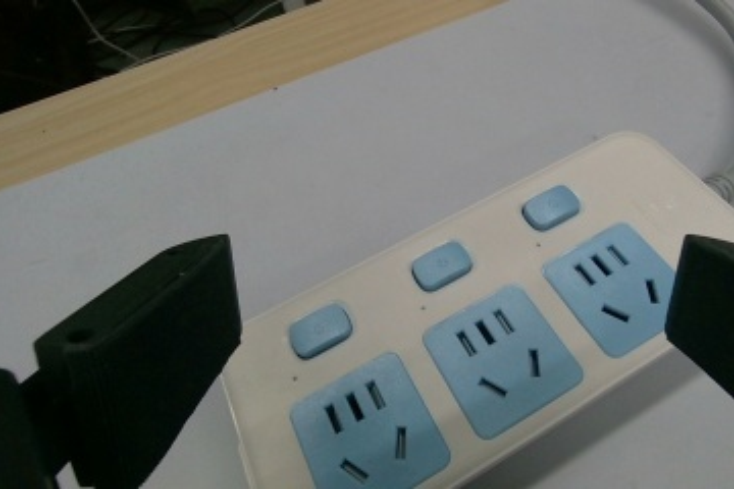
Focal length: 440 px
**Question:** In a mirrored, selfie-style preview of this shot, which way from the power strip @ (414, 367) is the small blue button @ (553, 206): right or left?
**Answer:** left

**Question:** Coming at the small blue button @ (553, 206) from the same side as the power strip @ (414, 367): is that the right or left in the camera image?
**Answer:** left

